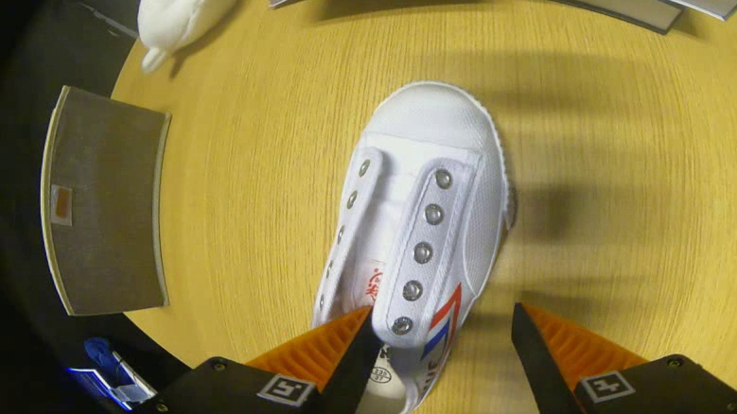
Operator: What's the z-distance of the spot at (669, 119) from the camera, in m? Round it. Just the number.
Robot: 0.12
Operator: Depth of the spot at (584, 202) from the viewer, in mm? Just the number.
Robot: 149
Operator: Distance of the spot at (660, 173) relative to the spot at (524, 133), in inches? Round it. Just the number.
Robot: 4
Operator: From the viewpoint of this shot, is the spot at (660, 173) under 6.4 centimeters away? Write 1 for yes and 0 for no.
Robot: 0
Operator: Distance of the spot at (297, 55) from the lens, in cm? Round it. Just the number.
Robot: 24
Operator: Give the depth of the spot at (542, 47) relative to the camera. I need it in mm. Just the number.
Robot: 156
